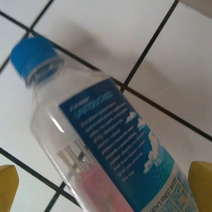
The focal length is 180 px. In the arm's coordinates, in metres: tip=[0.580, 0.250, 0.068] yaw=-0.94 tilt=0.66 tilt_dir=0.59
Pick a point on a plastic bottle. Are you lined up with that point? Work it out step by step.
Plastic bottle: at (102, 141)
Spot straight below the gripper: (101, 172)
Offset right in the picture ≈ 0.000 m
Offset up in the picture ≈ 0.016 m
Picture right, in the arm's axes = (cos(yaw), sin(yaw)) = (cos(-0.94), sin(-0.94)) = (0.590, -0.808)
Picture up, in the arm's axes = (-sin(yaw), cos(yaw)) = (0.808, 0.590)
Move = offset right · picture right + offset up · picture up = 0.000 · (0.590, -0.808) + 0.016 · (0.808, 0.590) = (0.013, 0.009) m
New position = tip + move = (0.580, 0.250) + (0.013, 0.009) = (0.593, 0.259) m
Distance to move = √(0.013² + 0.009²) = 0.016 m
Lined up (within 0.02 m)? 0.016 < 0.02, so yes
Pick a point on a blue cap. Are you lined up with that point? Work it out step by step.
Blue cap: at (34, 54)
Spot straight below the gripper: (101, 172)
Offset right in the picture ≈ -0.044 m
Offset up in the picture ≈ 0.074 m
Picture right, in the arm's axes = (cos(yaw), sin(yaw)) = (cos(-0.94), sin(-0.94)) = (0.590, -0.808)
Picture up, in the arm's axes = (-sin(yaw), cos(yaw)) = (0.808, 0.590)
Move = offset right · picture right + offset up · picture up = -0.044 · (0.590, -0.808) + 0.074 · (0.808, 0.590) = (0.034, 0.079) m
New position = tip + move = (0.580, 0.250) + (0.034, 0.079) = (0.614, 0.329) m
Distance to move = √(0.034² + 0.079²) = 0.086 m
Lined up (within 0.02 m)? 0.086 ≥ 0.02, so no
